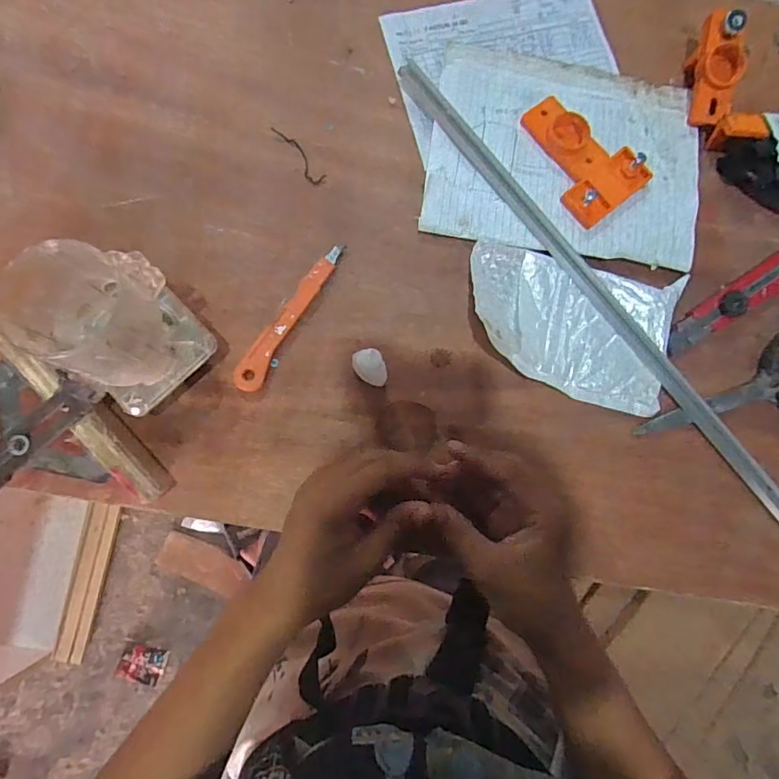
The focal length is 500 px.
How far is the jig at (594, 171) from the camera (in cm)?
44.0
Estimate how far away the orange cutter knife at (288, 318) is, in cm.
41.3
